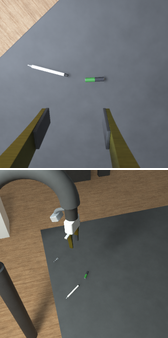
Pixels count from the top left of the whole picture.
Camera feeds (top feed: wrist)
Q1. From the camera, how far is the pen @ x=48, y=70?
A1. Maybe 32.4 cm.

Q2. Measured from the camera, is the spot at pixel x=7, y=8 farther than the spot at pixel x=87, y=93?
A2. yes

Q3. Can you tell me whether the spot at pixel x=53, y=28 or the spot at pixel x=167, y=107 is closer to the camera?
A3. The spot at pixel x=53, y=28 is closer to the camera.

Q4. From where this photo was taken, how far away is the battery @ x=94, y=79?
A4. Close to 32.2 cm.

